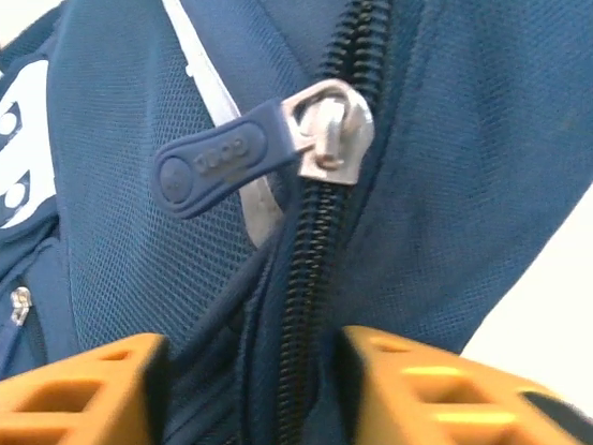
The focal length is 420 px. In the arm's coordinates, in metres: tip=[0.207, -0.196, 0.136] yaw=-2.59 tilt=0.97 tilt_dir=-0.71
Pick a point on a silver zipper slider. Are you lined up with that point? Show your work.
Silver zipper slider: at (332, 133)
Spot straight below the gripper: (249, 347)
Error right in the image: about 0.028 m
Error up in the image: about 0.033 m
Image right, in the arm's axes = (cos(yaw), sin(yaw)) = (cos(-2.59), sin(-2.59)) = (-0.852, -0.524)
Image up, in the arm's axes = (-sin(yaw), cos(yaw)) = (0.524, -0.852)
Move = error right * image right + error up * image up = 0.028 * (-0.852, -0.524) + 0.033 * (0.524, -0.852) = (-0.007, -0.043) m
New position = tip + move = (0.207, -0.196) + (-0.007, -0.043) = (0.200, -0.239) m
Distance to move = sqrt((-0.007)^2 + (-0.043)^2) = 0.044 m
Lined up (within 0.02 m)? 0.044 >= 0.02, so no
